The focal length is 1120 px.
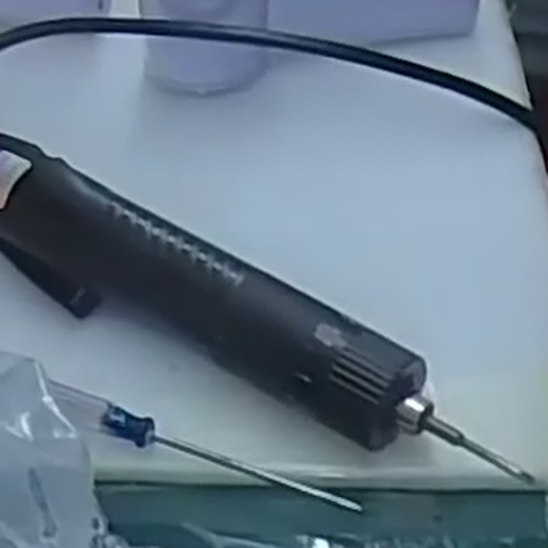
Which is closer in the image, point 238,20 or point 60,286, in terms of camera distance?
point 60,286

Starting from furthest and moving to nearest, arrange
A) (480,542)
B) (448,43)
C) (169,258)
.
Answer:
1. (448,43)
2. (169,258)
3. (480,542)

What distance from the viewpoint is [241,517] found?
1.177ft

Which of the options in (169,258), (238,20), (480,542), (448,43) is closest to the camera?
(480,542)

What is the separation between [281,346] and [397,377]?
3.7 centimetres

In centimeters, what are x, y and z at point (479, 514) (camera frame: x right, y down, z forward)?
(6.3, 7.4, 35.2)

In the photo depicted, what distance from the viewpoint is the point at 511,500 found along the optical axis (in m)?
0.353

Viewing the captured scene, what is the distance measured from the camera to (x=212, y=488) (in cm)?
36.3

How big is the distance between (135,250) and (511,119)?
7.16 inches

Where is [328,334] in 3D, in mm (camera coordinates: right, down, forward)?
(17, 19, 350)

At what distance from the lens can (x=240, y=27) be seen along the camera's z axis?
1.558ft

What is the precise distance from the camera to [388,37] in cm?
51.9

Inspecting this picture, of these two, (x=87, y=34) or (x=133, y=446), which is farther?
(x=87, y=34)

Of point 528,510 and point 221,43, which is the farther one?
point 221,43

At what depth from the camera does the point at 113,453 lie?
0.364m

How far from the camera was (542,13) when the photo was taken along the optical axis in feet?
2.771

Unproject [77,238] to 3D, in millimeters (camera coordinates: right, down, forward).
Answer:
(-70, -13, 397)

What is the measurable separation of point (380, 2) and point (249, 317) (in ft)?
0.675

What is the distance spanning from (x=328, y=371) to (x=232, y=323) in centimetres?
3.6

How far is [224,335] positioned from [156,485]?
5.3cm

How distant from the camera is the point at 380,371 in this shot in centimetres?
34.8

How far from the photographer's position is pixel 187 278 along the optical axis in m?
0.375

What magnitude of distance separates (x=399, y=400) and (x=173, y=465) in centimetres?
7.6
